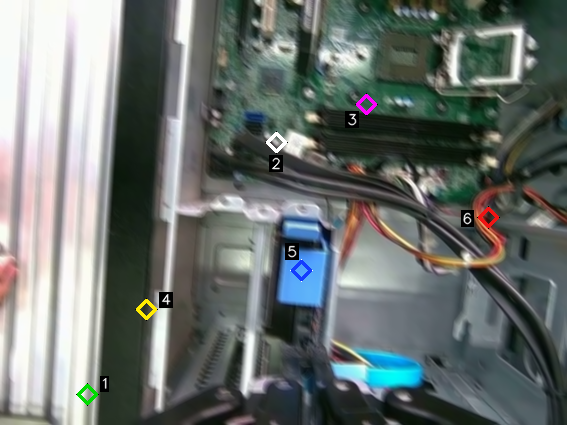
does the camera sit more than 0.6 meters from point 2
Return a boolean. false
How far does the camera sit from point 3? 0.30 meters
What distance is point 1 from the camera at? 0.33 meters
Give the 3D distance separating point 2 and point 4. 0.18 meters
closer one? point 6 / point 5 point 5
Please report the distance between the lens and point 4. 0.15 meters
